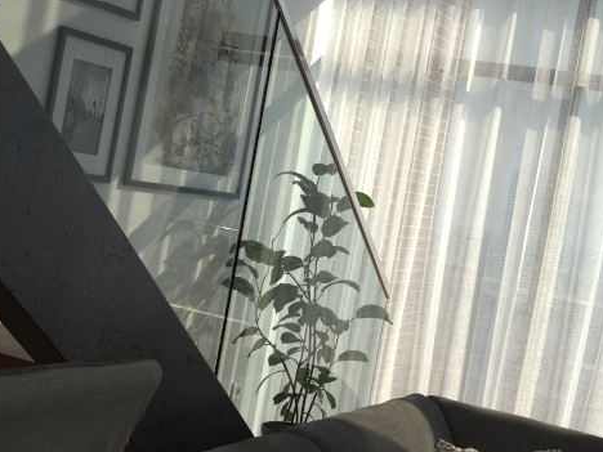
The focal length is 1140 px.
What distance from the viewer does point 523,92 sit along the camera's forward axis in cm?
510

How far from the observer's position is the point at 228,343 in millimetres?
2796

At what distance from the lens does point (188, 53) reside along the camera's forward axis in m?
2.41

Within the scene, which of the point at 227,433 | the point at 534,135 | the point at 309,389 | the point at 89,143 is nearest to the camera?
the point at 89,143

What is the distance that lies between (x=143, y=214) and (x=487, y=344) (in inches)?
120

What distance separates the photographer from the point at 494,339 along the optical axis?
500 cm

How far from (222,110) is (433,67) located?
9.40 feet

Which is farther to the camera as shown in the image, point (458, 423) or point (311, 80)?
point (458, 423)

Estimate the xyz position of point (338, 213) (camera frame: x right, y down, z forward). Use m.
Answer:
(0.10, -0.04, 3.24)

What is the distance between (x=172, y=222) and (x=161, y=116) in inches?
9.6

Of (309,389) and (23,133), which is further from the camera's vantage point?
(309,389)

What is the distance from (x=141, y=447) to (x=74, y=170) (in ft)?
2.24

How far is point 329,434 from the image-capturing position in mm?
2842

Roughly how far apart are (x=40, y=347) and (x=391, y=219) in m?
3.32

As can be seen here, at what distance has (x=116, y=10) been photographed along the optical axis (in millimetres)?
2166

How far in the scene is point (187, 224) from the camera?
253 centimetres

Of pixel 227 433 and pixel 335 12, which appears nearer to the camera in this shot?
pixel 227 433

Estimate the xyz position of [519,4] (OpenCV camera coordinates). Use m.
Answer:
(0.97, -0.98, 5.01)

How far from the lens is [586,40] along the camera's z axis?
5.01 metres

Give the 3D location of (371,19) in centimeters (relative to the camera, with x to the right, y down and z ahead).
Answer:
(33, -97, 532)

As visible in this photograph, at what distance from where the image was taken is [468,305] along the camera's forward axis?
5.21 meters

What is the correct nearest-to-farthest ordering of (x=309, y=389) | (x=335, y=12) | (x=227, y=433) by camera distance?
(x=227, y=433) → (x=309, y=389) → (x=335, y=12)

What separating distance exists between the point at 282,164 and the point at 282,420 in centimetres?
74
